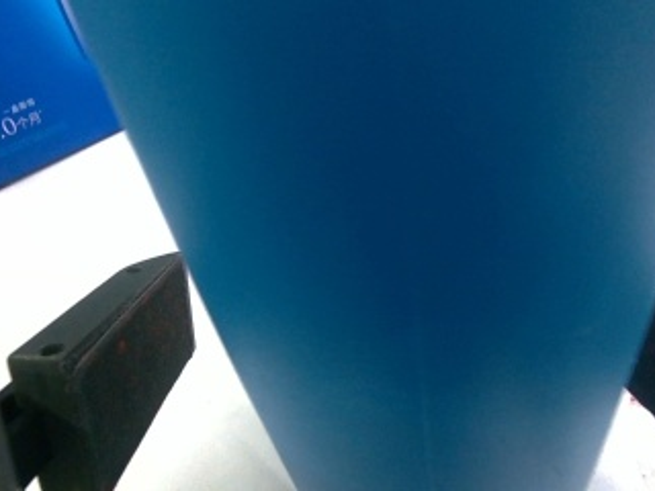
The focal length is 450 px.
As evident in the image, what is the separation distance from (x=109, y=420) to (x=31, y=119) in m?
0.33

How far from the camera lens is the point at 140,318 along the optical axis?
0.250 feet

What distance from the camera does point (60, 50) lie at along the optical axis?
1.032 feet

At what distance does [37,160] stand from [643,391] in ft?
1.25

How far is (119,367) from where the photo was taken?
71 mm

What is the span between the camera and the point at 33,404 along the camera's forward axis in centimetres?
6.4

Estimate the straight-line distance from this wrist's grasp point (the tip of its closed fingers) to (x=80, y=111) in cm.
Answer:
31.6

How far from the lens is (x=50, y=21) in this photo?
0.31 meters

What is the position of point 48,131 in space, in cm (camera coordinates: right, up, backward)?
(-20.1, 8.2, -32.9)

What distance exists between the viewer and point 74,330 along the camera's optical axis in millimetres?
68

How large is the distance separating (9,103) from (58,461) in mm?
328

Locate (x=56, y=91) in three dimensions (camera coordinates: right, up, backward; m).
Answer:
(-0.191, 0.109, -0.322)

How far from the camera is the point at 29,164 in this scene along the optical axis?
331mm

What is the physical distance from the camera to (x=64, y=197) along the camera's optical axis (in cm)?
30.4

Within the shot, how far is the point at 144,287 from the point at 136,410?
2.1cm

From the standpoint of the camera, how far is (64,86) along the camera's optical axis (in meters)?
0.32

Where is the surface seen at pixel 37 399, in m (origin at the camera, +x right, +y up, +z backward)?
(-0.040, -0.021, -0.063)
